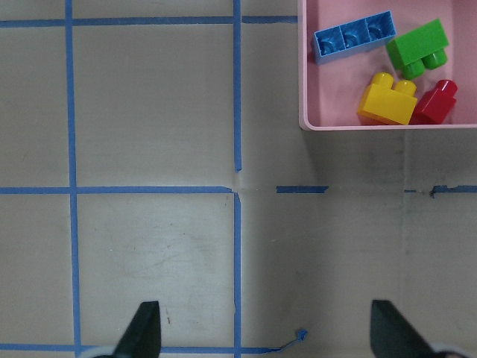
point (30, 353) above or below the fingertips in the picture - Below.
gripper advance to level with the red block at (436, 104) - 31.2 cm.
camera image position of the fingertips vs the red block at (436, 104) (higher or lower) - Lower.
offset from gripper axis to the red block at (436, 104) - 24.3 cm to the right / 12.4 cm up.
